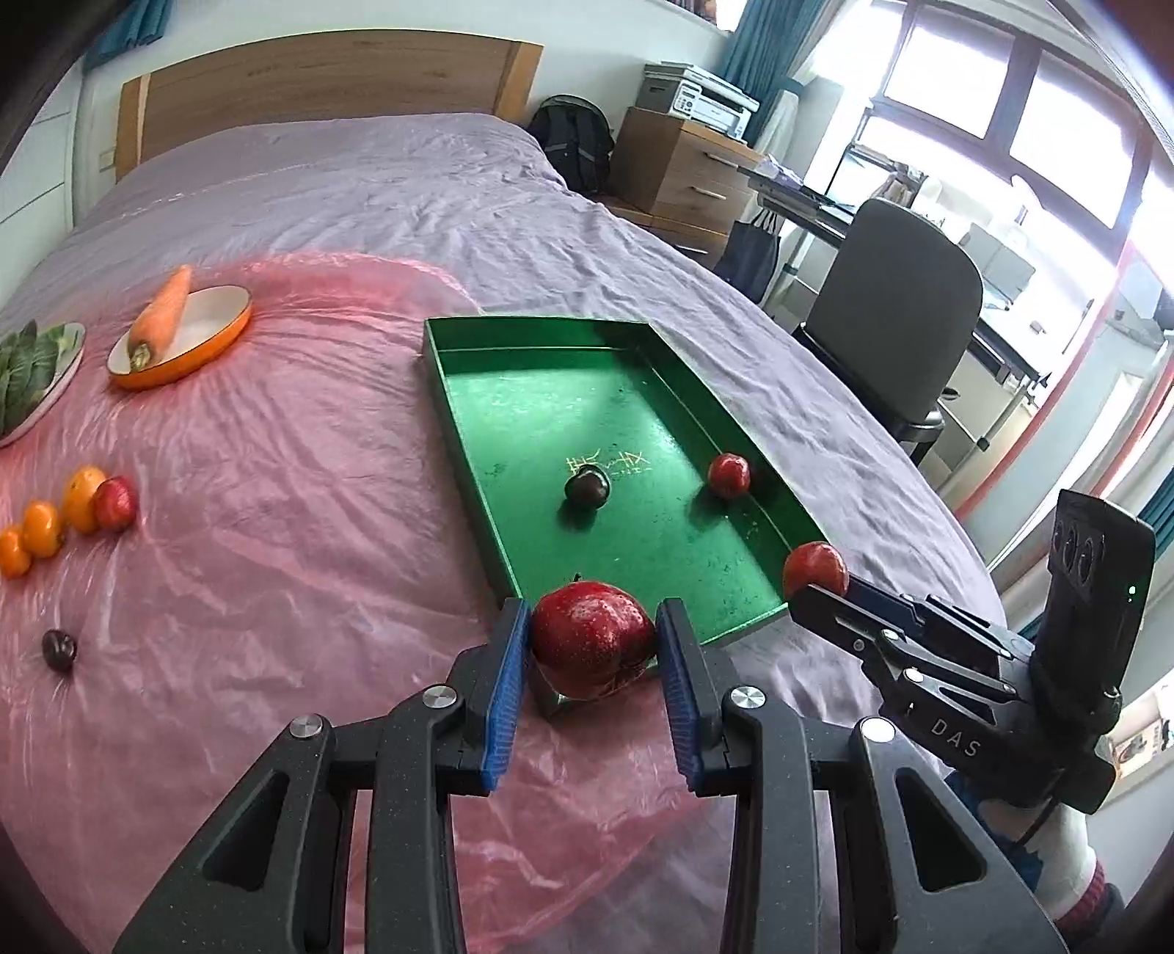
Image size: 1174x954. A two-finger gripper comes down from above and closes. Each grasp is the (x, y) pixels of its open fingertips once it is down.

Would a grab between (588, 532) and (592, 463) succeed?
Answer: Yes

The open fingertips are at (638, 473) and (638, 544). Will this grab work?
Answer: No

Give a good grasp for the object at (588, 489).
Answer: [[549, 480], [620, 511]]

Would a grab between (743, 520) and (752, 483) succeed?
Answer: No

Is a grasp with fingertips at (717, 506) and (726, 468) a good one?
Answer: Yes

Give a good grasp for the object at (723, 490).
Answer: [[701, 458], [743, 516]]

